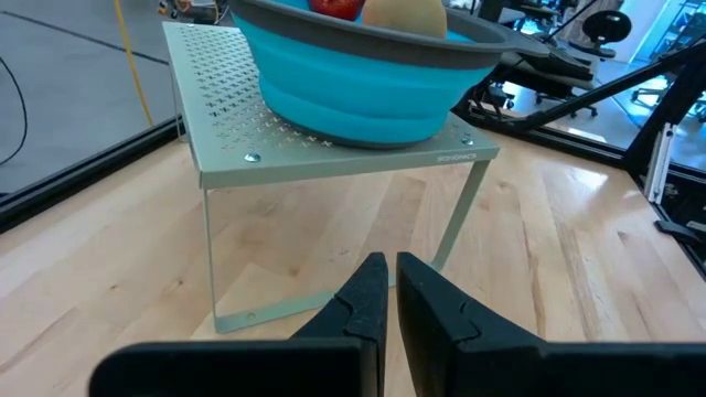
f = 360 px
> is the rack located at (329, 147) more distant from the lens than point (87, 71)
No
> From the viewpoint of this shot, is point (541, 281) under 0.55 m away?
Yes
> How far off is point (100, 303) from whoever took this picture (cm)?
27.9
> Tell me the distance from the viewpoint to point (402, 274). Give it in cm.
9.2
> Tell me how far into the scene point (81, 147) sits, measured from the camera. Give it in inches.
73.9
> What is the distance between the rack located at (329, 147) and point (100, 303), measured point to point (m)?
0.222
